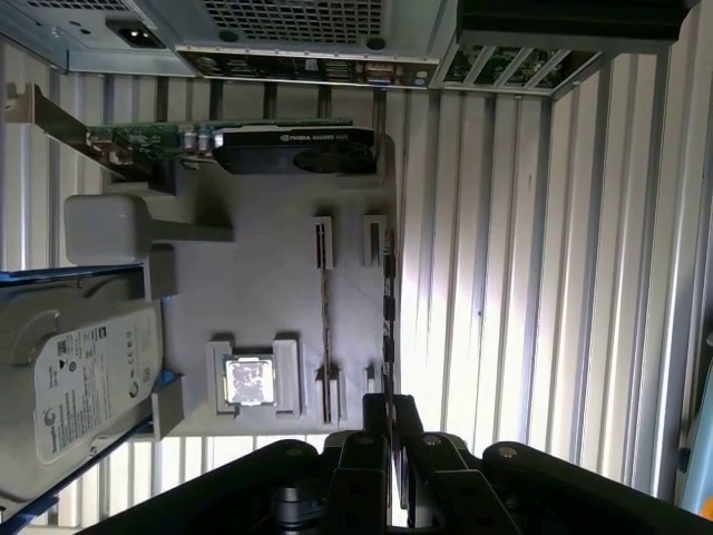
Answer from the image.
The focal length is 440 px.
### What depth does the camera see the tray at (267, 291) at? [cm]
31.4 centimeters

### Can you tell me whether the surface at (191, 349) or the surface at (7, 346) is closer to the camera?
the surface at (7, 346)

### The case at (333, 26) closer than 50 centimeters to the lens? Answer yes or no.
yes

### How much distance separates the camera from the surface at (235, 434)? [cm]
32.4 centimeters

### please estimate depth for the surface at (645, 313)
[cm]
32.2 centimeters

